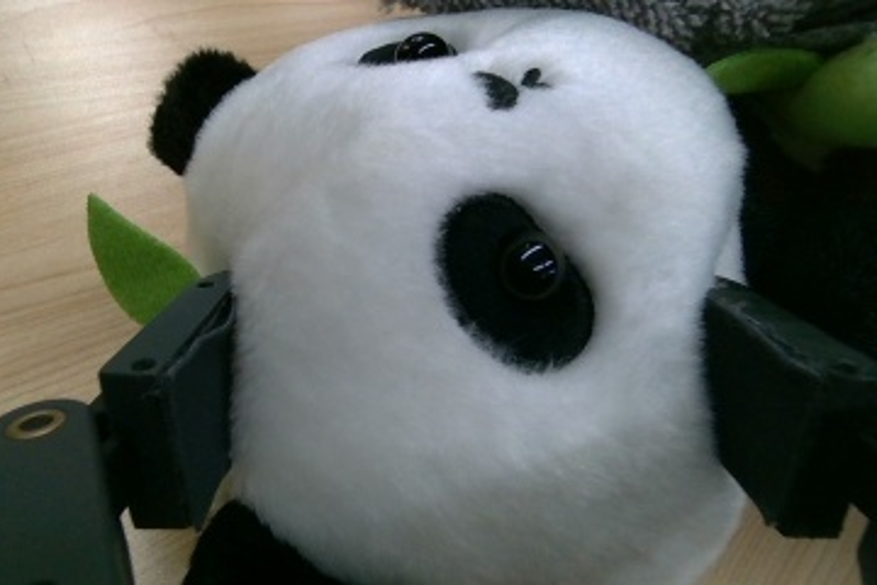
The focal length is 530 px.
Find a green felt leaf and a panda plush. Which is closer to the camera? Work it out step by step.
Green felt leaf: pixel (761, 69), depth: about 10.4 cm
Panda plush: pixel (464, 176), depth: about 8.0 cm
Comparison: 8.0 < 10.4
Closer: panda plush
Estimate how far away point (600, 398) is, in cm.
7.7
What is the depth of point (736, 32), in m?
0.106
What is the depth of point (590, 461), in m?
0.075
